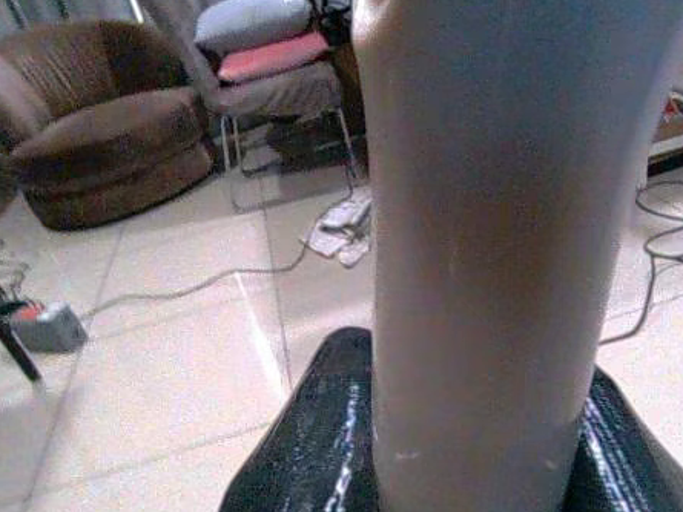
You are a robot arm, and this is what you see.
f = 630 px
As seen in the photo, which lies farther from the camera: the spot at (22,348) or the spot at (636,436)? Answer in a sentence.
From the camera's viewpoint, the farther of the spot at (22,348) and the spot at (636,436) is the spot at (22,348).
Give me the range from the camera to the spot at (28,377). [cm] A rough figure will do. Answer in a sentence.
Looking through the camera, the spot at (28,377) is about 138 centimeters away.
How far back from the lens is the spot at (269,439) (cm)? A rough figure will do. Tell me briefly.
The spot at (269,439) is at a depth of 6 centimeters.
